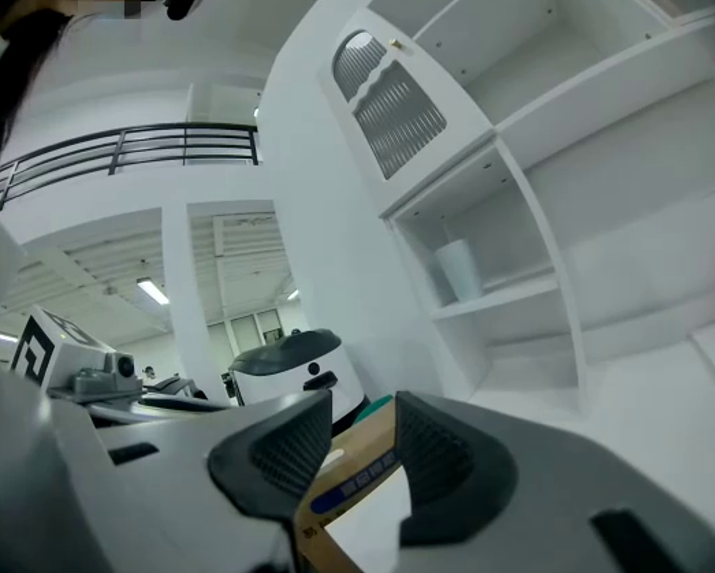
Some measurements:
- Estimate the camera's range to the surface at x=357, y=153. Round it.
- approx. 49 centimetres
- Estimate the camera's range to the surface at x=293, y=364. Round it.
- approx. 79 centimetres
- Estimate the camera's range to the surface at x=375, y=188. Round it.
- approx. 46 centimetres
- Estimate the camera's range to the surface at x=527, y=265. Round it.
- approx. 43 centimetres
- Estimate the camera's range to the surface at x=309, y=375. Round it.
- approx. 80 centimetres
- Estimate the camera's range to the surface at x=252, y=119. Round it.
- approx. 216 centimetres
